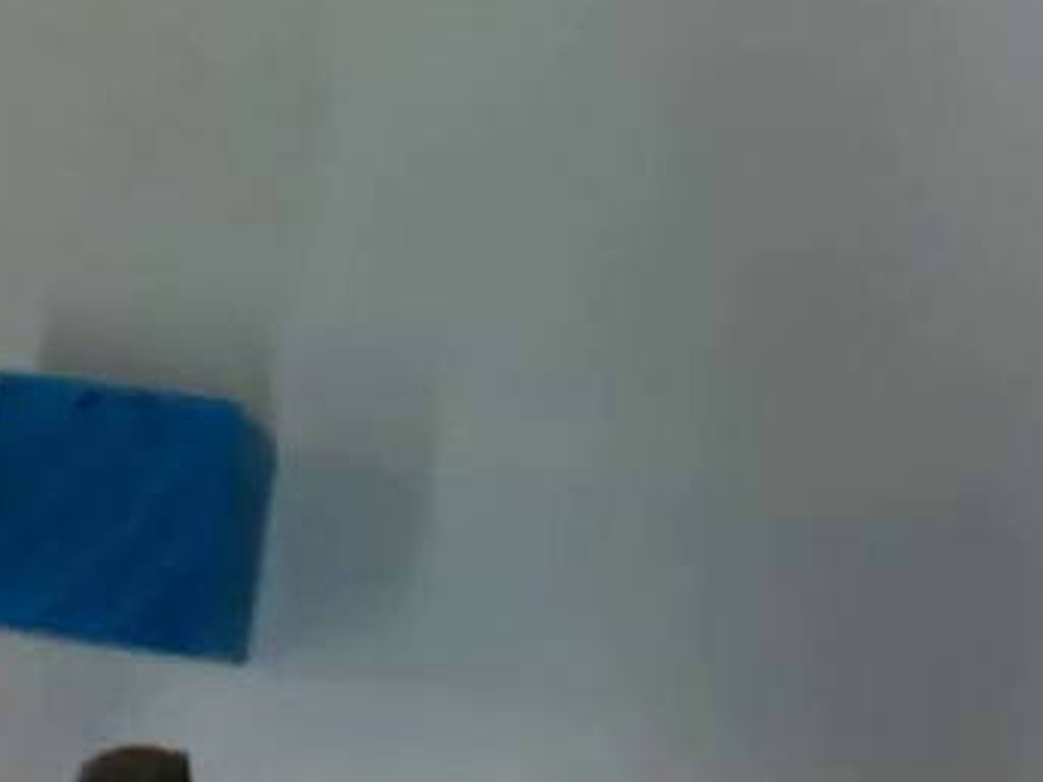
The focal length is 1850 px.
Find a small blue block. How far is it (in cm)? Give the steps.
Location: (117, 506)
Opposite edges: (98, 639), (134, 390)
Size in the image = √((134 - 98)² + (639 - 390)²) = 252 px
Physical size ≈ 4.7 cm
Distance from the camera = focal length · physical size / size in the image = 1850 · 4.7 / 252 = 34.5 cm
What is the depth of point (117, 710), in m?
0.38
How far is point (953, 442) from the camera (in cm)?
37.2
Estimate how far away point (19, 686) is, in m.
0.39
